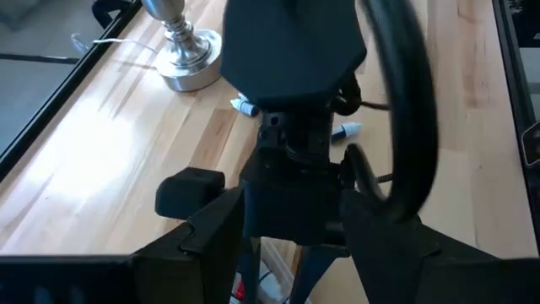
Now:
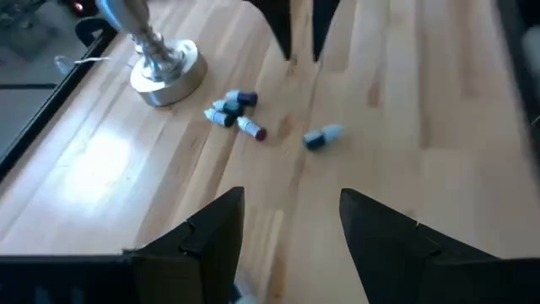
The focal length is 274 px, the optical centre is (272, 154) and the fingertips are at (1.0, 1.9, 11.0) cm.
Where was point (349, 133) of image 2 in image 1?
[365, 130]
